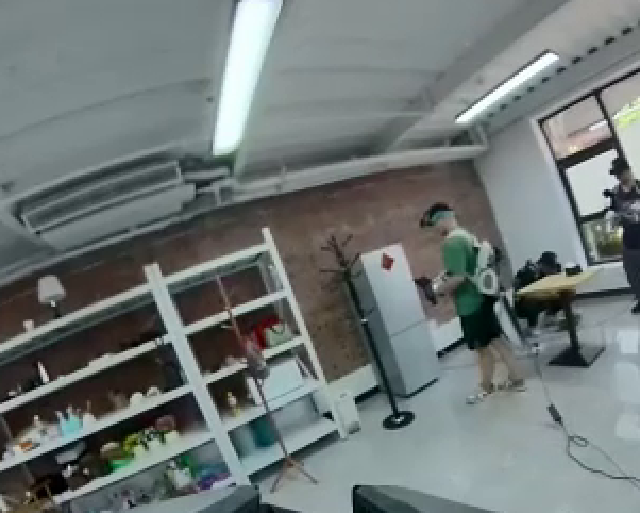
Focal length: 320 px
How far does the spot at pixel (294,173) lie from the point of view of this shot, in metres? A rough figure will do. Use a full sentence. -> The range from the camera to the spot at pixel (294,173) is 3.2 meters.
How far does the spot at pixel (224,216) lie from the point of view of this shot, in metres? A rough figure will do. Use a full sentence. -> The range from the camera to the spot at pixel (224,216) is 3.2 meters.
How far does the spot at pixel (462,371) lie from the point of view of this shot, in metres? A rough figure will do. Use a full sentence. -> The range from the camera to the spot at pixel (462,371) is 3.1 meters.
How far does the spot at pixel (479,409) lie from the point of view of this shot, in metres? A rough figure will do. Use a full sentence. -> The range from the camera to the spot at pixel (479,409) is 2.2 meters.
How far does the spot at pixel (258,369) lie from the point of view of this shot, in metres? A rough figure will do. Use a full sentence. -> The range from the camera to the spot at pixel (258,369) is 2.1 meters.
How far does the spot at pixel (575,162) lie from the point of view of this shot, in metres? A rough figure will do. Use a full sentence. -> The range from the camera to the spot at pixel (575,162) is 3.8 meters.
distance the spot at pixel (575,162) and the spot at pixel (224,216)
Report lengths in metres. A rough figure will do. Use a full sentence. -> In the real scene, the spot at pixel (575,162) and the spot at pixel (224,216) are separated by 4.5 meters, point to point.
The spot at pixel (462,371) to the spot at pixel (258,369), how far, in metres? A rough figure will do. Use a full sentence. -> From the spot at pixel (462,371) to the spot at pixel (258,369) it is 2.3 meters.
